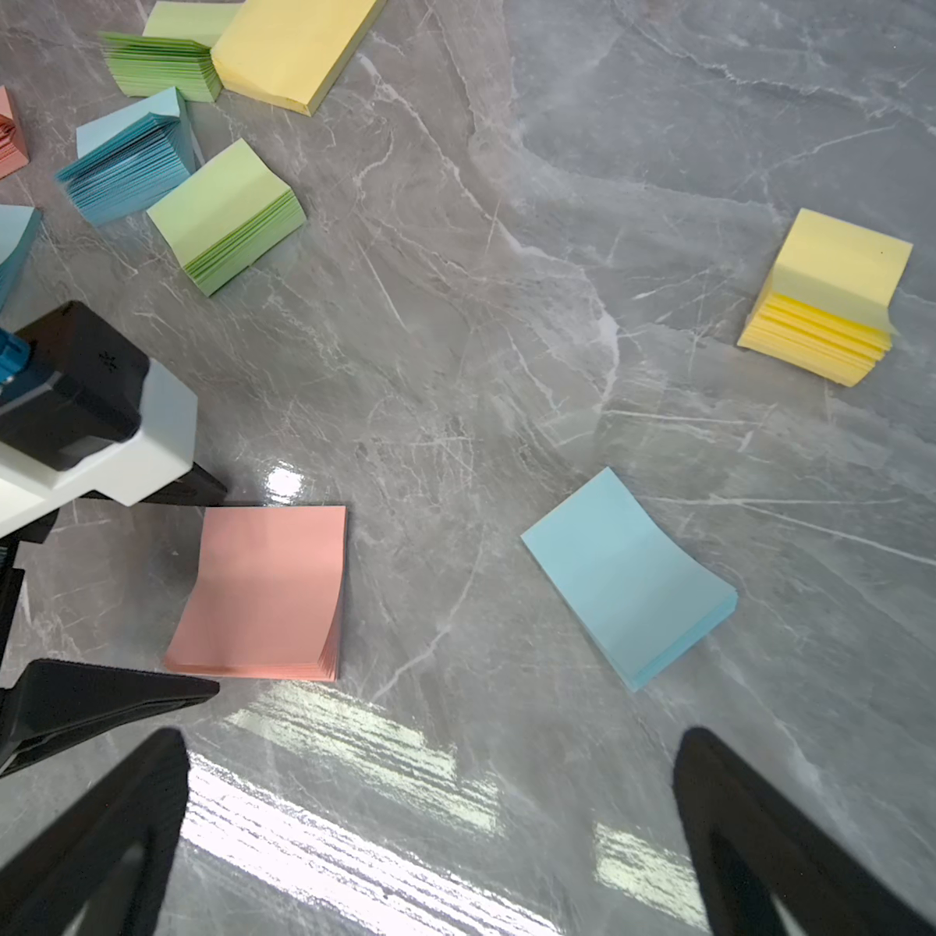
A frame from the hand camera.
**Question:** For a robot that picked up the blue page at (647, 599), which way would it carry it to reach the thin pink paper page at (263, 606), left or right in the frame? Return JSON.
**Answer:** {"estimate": "left"}

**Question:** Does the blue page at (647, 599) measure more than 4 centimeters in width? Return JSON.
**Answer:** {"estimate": true}

